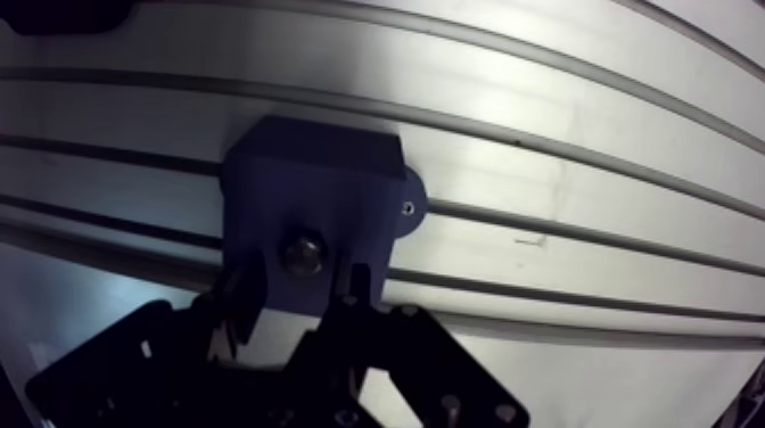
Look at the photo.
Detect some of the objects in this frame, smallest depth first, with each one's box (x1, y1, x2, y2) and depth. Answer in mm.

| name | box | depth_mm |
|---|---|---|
| metal bolt | [441, 395, 461, 428] | 91 |
| black plastic part | [220, 116, 406, 316] | 172 |
| metal bolt | [282, 236, 324, 278] | 175 |

